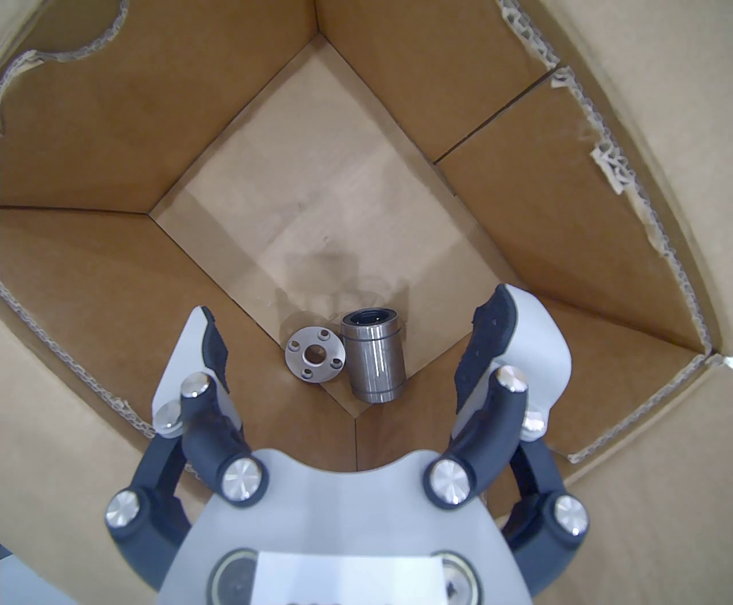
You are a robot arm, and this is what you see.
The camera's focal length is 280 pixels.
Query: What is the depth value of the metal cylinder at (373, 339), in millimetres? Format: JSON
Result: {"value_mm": 218}
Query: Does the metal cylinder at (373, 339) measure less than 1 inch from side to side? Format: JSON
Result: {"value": false}
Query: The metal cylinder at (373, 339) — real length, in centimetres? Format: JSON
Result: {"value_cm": 8}
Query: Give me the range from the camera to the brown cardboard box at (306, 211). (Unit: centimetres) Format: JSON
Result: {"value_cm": 24}
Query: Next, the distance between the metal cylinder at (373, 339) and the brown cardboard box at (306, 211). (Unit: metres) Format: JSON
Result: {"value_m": 0.13}
